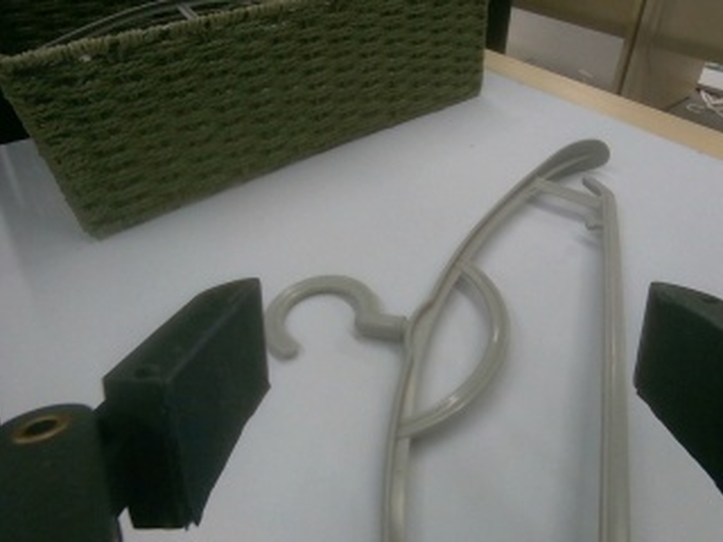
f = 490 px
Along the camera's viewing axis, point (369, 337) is 26.8 cm out.
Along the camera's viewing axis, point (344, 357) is 26.0 cm out.
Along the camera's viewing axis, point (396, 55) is 41.4 cm out.
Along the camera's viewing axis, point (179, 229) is 35.6 cm out.
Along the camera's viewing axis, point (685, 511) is 18.6 cm out.
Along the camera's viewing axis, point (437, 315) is 26.7 cm out.
